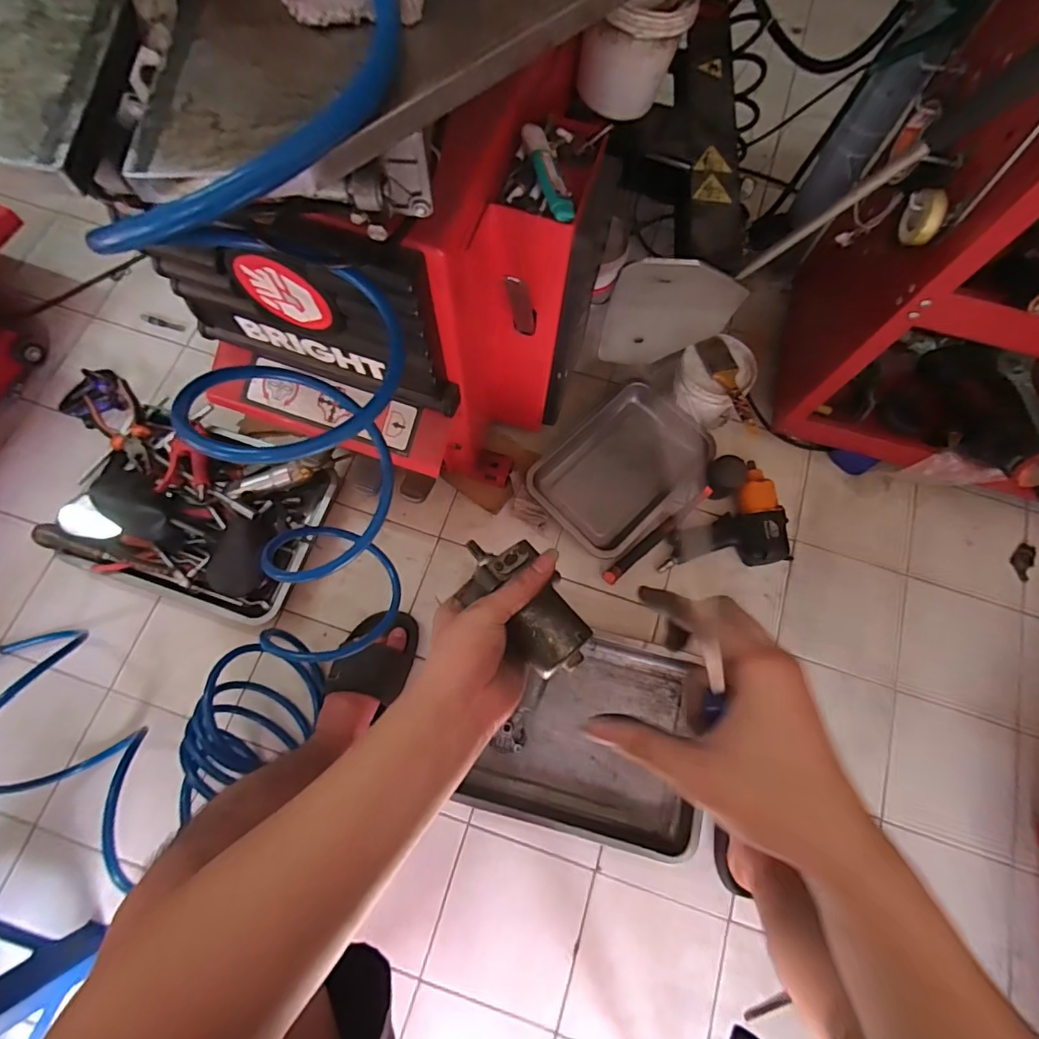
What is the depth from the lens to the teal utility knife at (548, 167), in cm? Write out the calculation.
Edge pixels: (526, 123), (568, 223)
True size parallel to the image plane ≈ 10.4 cm
Size in pixels = √((568 - 526)² + (223 - 123)²) = 108 px
Focal length ≈ 510 px
Depth = focal length · true size / size in pixels = 510 · 10.4 / 108 = 49.1 cm
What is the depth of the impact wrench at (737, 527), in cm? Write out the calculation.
Edge pixels: (667, 540), (789, 540)
True size parallel to the image plane ≈ 20.9 cm
Size in pixels = 789 - 667 = 122 px
Depth = focal length · true size / size in pixels = 510 · 20.9 / 122 = 87.4 cm
